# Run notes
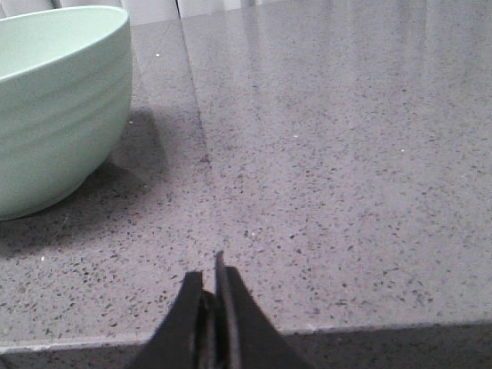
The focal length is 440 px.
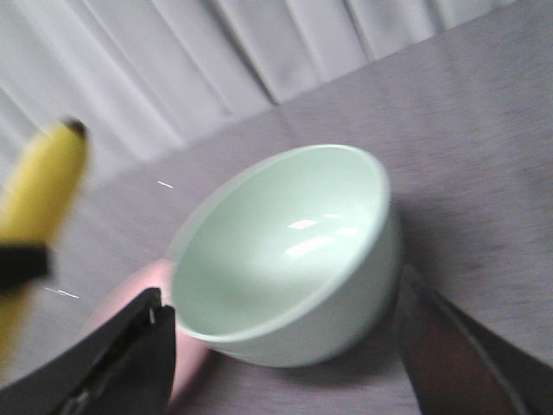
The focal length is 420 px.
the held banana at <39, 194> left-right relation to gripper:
left
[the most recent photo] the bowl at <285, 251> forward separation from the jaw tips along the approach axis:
0.280 m
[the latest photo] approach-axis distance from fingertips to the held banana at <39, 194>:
0.143 m
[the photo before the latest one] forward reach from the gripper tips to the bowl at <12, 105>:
0.103 m
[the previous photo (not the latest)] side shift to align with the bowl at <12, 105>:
left 0.092 m
